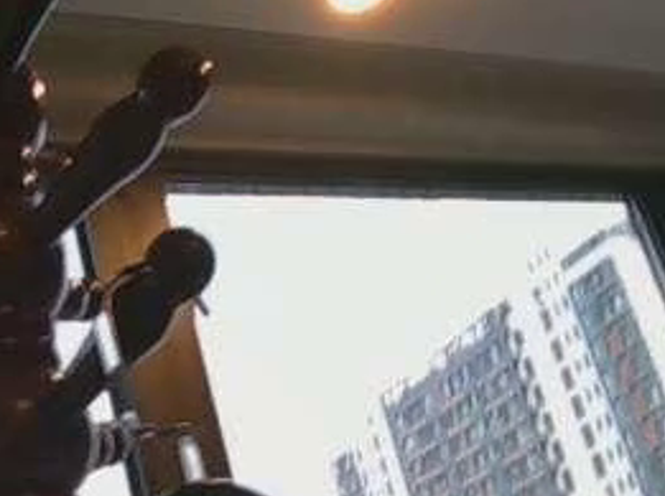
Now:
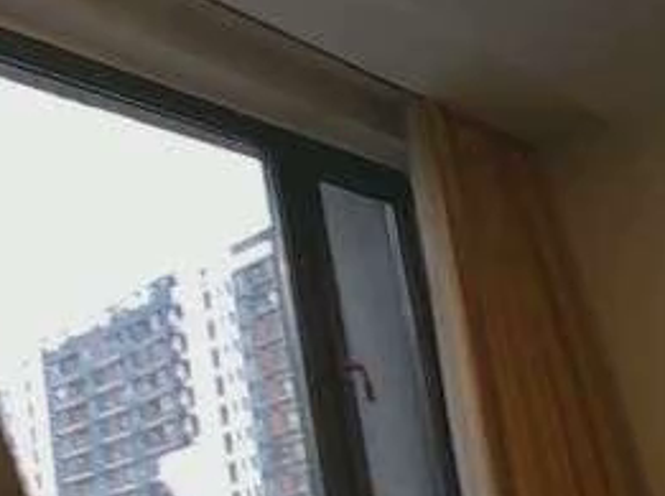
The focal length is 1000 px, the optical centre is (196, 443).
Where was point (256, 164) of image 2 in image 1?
[619, 208]
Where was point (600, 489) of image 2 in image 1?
out of view
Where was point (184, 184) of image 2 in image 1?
[552, 255]
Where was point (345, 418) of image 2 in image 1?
out of view
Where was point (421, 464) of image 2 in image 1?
out of view
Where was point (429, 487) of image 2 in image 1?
out of view
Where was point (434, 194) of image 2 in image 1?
out of view
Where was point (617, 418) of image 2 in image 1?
out of view
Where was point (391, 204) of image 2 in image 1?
out of view
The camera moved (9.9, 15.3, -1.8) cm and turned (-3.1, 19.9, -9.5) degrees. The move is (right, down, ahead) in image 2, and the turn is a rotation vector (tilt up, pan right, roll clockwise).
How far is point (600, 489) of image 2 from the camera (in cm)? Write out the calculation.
Match in image 1: out of view, so can't triangulate
Estimated depth ~ 270.4 cm
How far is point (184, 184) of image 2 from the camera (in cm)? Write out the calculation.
Match in image 1: (552, 255)
Lens distortion: small
Without the rotation = (552, 255) rotated by (3.1, -19.9, 9.5) degrees = (222, 242)
Shift in y = 242 - 184 = 58 px
Pixels from centre = 242 - 443 = -201 px
Depth = (focal length * move down - pixels from centre * move ahead) / shift = (1000 * 15.3 - (-201) * (-1.8)) / 58 = (15300 - 361.8) / 58 = 14938.2 / 58 = 257.6 cm
